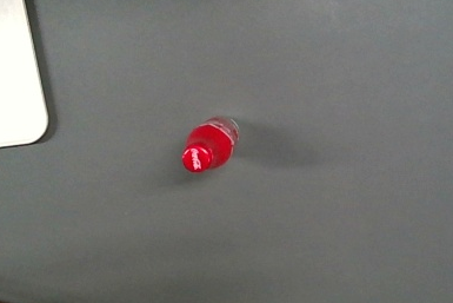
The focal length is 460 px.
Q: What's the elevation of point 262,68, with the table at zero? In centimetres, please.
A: 0.0 centimetres
